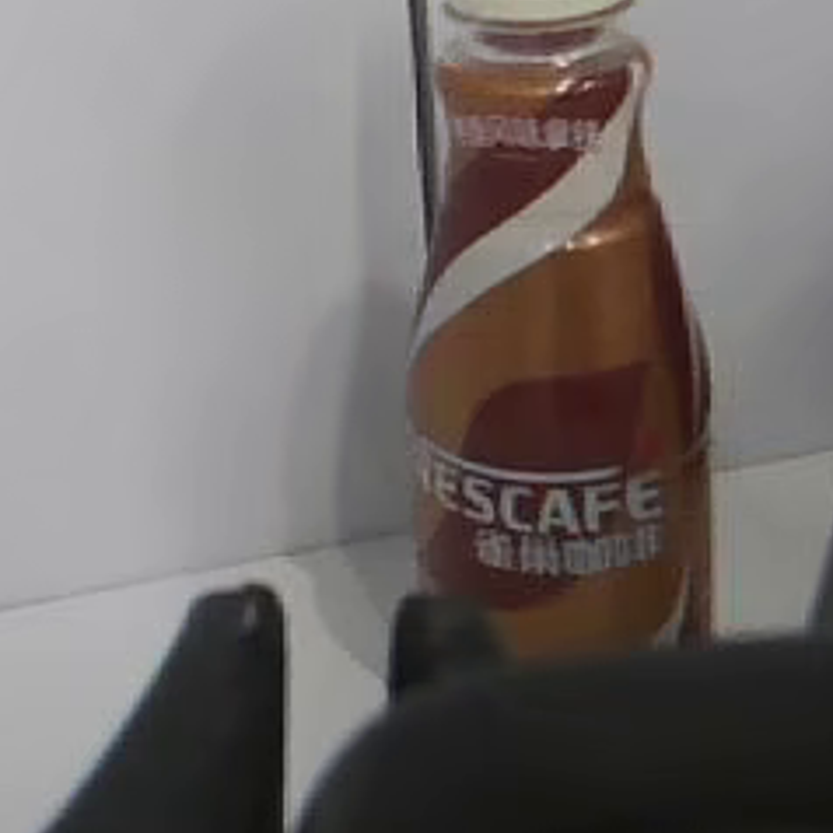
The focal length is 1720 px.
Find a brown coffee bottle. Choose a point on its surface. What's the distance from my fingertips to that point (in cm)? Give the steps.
Where the fingertips would meet: pixel (333, 765), depth ≈ 12.0 cm
Brown coffee bottle: pixel (554, 341), depth ≈ 29.8 cm
Ahead = object depth − fingertip depth = 29.8 − 12.0 = 17.8 cm
Right of the fingertips ≈ 4.2 cm
Down from the fingertips ≈ -2.1 cm
Distance = √(ahead² + right² + down²) = √(17.8² + 4.2² + (-2.1)²) = 18.4 cm
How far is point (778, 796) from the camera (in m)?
0.076
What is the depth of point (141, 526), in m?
0.392
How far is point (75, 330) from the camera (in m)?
0.371
